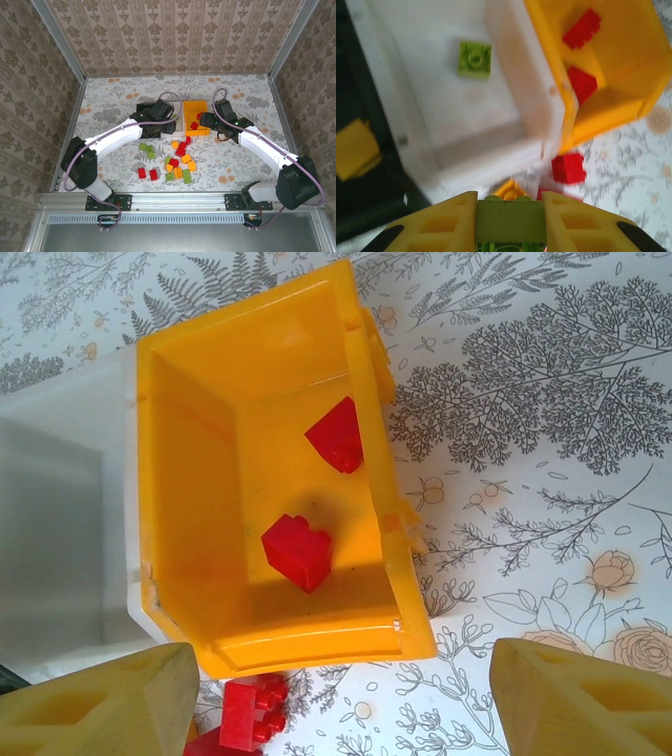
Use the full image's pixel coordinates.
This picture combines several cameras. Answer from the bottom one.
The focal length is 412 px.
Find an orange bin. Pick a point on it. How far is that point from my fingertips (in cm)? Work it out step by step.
Where the fingertips would meet: pixel (344, 660), depth ≈ 9.3 cm
Orange bin: pixel (189, 461), depth ≈ 22.1 cm
Ahead = object depth - fingertip depth = 22.1 - 9.3 = 12.8 cm
Right of the fingertips ≈ -8.2 cm
Down from the fingertips ≈ -5.8 cm
Distance = √(ahead² + right² + down²) = √(12.8² + (-8.2)² + (-5.8)²) = 16.3 cm
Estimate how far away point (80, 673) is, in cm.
7.5
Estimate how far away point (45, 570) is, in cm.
25.5
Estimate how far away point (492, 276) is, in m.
0.240
